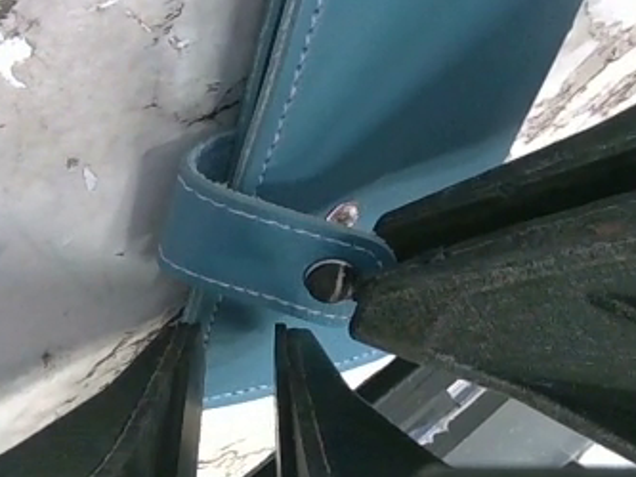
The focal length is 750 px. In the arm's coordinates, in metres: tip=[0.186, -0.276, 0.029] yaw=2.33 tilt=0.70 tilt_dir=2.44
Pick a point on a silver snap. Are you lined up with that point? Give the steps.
Silver snap: pixel (331, 277)
Going straight down, the gripper lands at: (233, 340)
Error right in the picture ≈ 0.009 m
Error up in the picture ≈ 0.027 m
Picture right, in the arm's axes = (cos(yaw), sin(yaw)) = (cos(2.33), sin(2.33)) = (-0.688, 0.725)
Picture up, in the arm's axes = (-sin(yaw), cos(yaw)) = (-0.725, -0.688)
Move = error right · picture right + error up · picture up = 0.009 · (-0.688, 0.725) + 0.027 · (-0.725, -0.688) = (-0.026, -0.012) m
Goal = tip + move = (0.186, -0.276) + (-0.026, -0.012) = (0.160, -0.288) m
Distance to move = √((-0.026)² + (-0.012)²) = 0.029 m
Lined up (within 0.02 m)? 0.029 ≥ 0.02, so no
